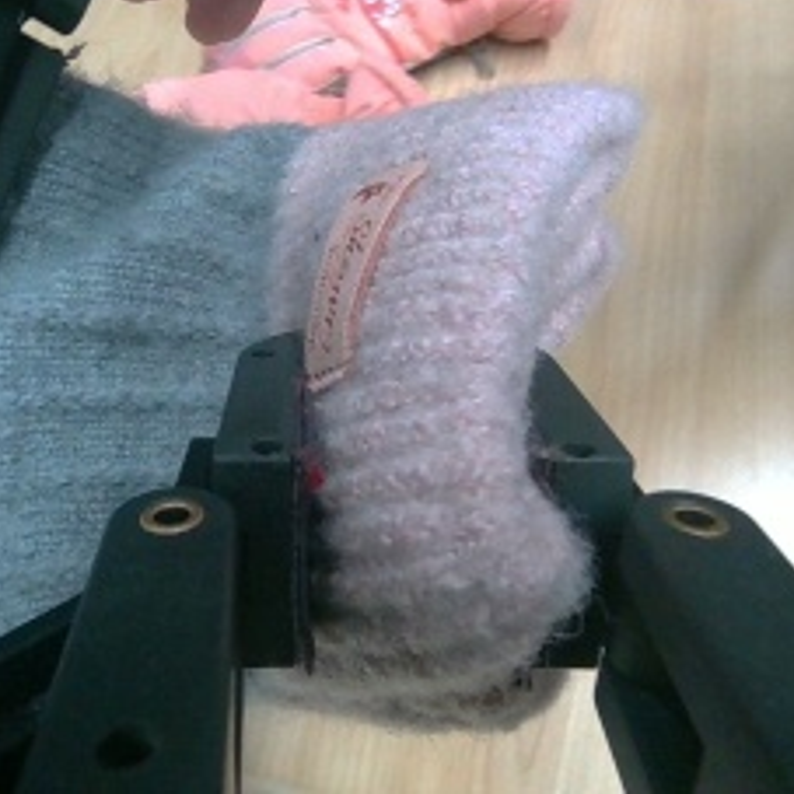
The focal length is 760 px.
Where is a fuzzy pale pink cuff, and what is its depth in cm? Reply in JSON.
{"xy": [459, 575], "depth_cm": 7.8}
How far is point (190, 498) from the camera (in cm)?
7.4
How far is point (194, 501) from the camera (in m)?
0.07
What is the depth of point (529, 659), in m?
0.08
